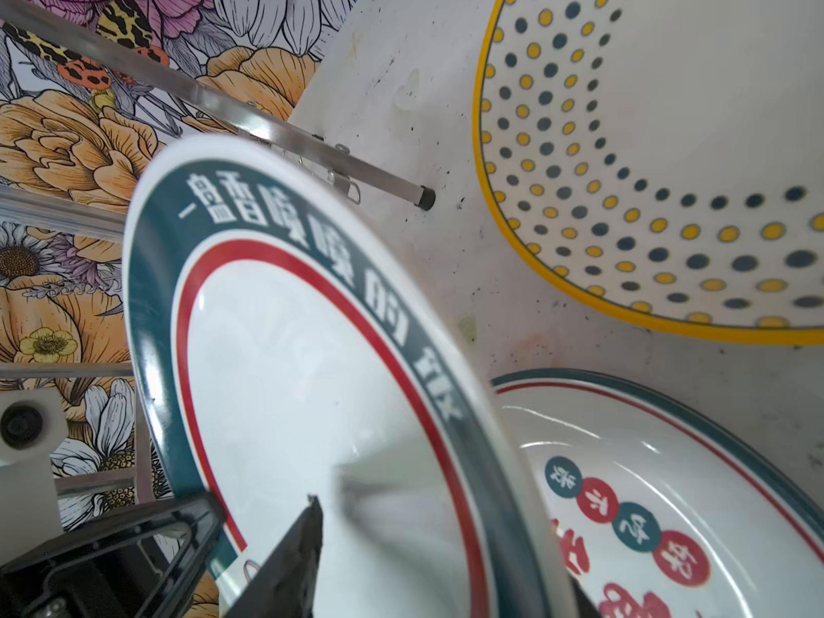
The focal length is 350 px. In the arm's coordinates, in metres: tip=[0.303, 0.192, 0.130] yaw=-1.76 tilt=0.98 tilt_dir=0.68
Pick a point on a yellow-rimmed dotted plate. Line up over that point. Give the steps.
Yellow-rimmed dotted plate: at (695, 136)
Where the gripper would land: (583, 454)
Gap right in the image ~ 0.050 m
Gap up in the image ~ 0.126 m
Image right, in the arm's axes = (cos(yaw), sin(yaw)) = (cos(-1.76), sin(-1.76)) = (-0.188, -0.982)
Image up, in the arm's axes = (-sin(yaw), cos(yaw)) = (0.982, -0.188)
Move = gap right * image right + gap up * image up = 0.050 * (-0.188, -0.982) + 0.126 * (0.982, -0.188) = (0.114, -0.073) m
New position = tip + move = (0.303, 0.192) + (0.114, -0.073) = (0.417, 0.119) m
Length of the move = sqrt(0.114**2 + (-0.073)**2) = 0.135 m
Lined up before moving (within 0.02 m)? 0.135 >= 0.02, so no
